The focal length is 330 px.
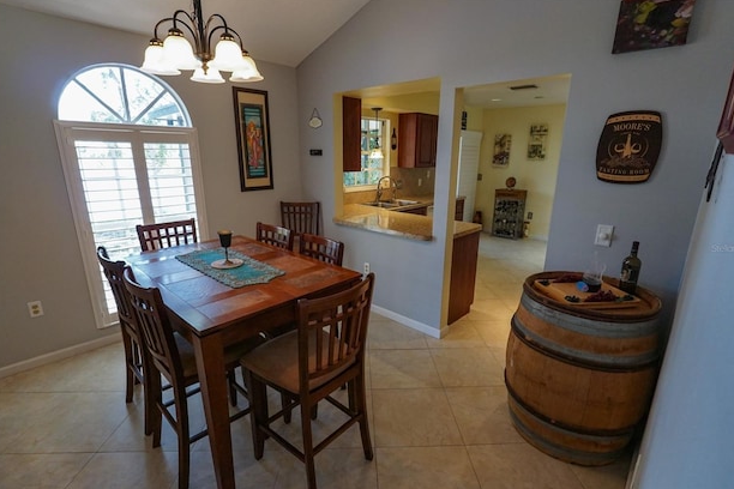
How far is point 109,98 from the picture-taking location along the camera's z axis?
268 centimetres

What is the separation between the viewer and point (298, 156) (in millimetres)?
3916

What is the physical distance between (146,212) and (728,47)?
12.5ft

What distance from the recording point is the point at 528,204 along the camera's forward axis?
649cm

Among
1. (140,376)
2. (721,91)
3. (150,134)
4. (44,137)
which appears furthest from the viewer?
(150,134)

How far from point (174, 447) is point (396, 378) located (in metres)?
1.42

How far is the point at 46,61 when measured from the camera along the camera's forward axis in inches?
91.4

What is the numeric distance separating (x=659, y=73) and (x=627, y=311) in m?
1.21

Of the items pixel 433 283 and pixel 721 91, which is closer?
pixel 721 91

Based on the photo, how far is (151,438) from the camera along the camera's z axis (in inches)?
75.1

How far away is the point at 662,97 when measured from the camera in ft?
5.54

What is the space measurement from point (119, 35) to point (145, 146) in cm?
81

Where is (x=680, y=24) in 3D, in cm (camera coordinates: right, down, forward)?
(149, -105, 158)

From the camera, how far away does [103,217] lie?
2675 millimetres

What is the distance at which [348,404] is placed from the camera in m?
2.15

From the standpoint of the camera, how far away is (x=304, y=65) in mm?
3596

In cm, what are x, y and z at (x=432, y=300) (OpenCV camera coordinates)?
(58, 49, 294)

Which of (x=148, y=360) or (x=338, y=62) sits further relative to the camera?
(x=338, y=62)

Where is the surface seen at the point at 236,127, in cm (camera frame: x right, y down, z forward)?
(-130, -117, 336)

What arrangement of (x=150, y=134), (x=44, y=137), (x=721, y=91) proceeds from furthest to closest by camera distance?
(x=150, y=134)
(x=44, y=137)
(x=721, y=91)

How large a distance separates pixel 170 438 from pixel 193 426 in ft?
0.40

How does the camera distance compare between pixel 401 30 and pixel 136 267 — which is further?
pixel 401 30

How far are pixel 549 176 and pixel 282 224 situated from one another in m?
5.00
